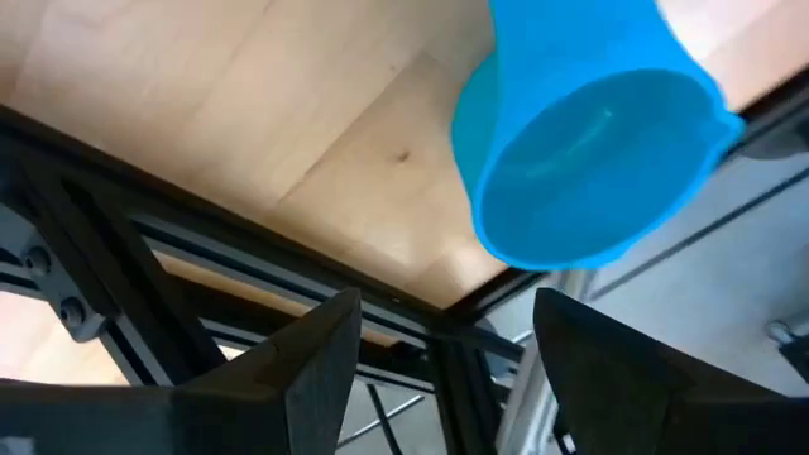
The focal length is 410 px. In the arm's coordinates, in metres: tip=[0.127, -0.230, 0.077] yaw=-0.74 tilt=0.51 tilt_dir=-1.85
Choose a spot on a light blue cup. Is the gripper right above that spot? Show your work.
Light blue cup: at (597, 128)
Spot straight below the gripper: (380, 125)
Error right in the image: about 0.088 m
Error up in the image: about -0.002 m
Image right, in the arm's axes = (cos(yaw), sin(yaw)) = (cos(-0.74), sin(-0.74)) = (0.738, -0.674)
Image up, in the arm's axes = (-sin(yaw), cos(yaw)) = (0.674, 0.738)
Move = error right * image right + error up * image up = 0.088 * (0.738, -0.674) + (-0.002) * (0.674, 0.738) = (0.064, -0.061) m
Target = tip + move = (0.127, -0.230) + (0.064, -0.061) = (0.191, -0.291) m
Length of the move = sqrt(0.064^2 + (-0.061)^2) = 0.088 m
Lined up (within 0.02 m)? 0.088 >= 0.02, so no
